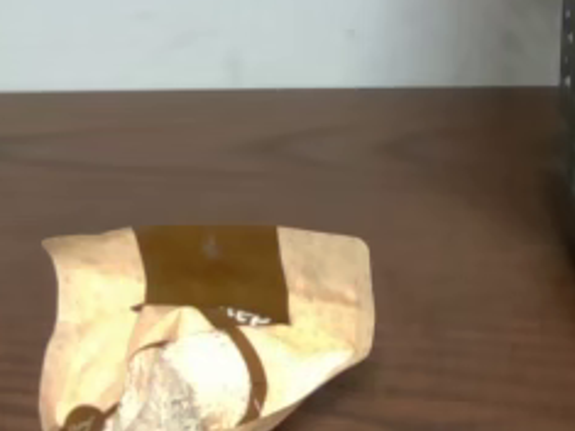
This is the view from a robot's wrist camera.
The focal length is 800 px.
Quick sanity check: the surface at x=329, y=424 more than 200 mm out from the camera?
yes

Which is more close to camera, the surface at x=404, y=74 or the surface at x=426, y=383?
surface at x=426, y=383

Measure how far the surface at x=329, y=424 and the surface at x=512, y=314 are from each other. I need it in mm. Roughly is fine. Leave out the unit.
115

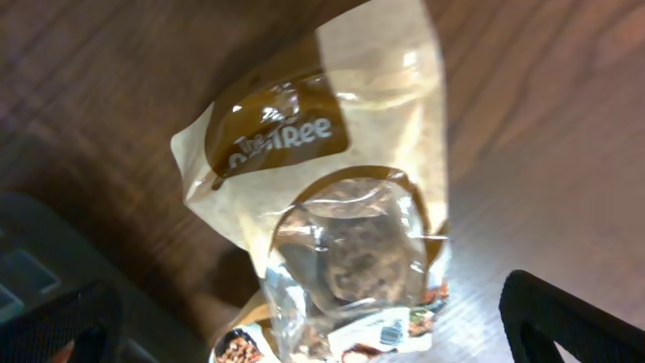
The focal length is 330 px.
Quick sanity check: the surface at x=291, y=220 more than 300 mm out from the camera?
no

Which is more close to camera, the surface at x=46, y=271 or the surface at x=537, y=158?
surface at x=46, y=271

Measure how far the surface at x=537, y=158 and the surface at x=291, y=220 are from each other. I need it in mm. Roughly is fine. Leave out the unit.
153

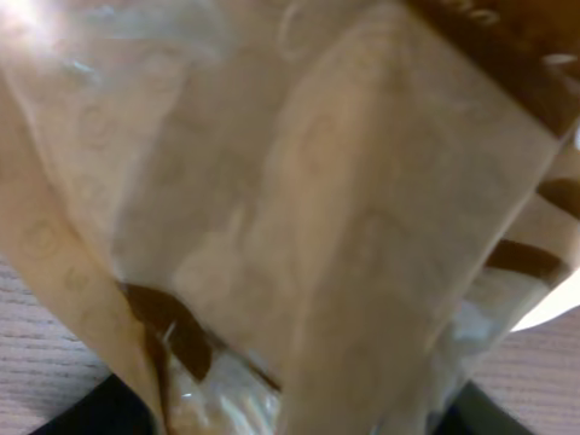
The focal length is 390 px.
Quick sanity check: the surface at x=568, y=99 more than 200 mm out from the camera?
no

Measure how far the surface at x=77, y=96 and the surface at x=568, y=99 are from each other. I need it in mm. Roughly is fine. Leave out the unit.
88

